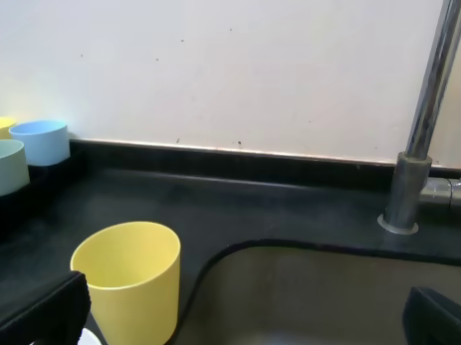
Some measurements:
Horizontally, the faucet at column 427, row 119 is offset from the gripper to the right.
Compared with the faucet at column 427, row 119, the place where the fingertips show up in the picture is lower.
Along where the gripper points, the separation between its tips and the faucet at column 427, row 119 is 26.1 centimeters.
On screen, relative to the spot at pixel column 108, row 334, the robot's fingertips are higher.
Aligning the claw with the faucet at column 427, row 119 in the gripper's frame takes 18.3 centimeters right and 2.6 centimeters down.
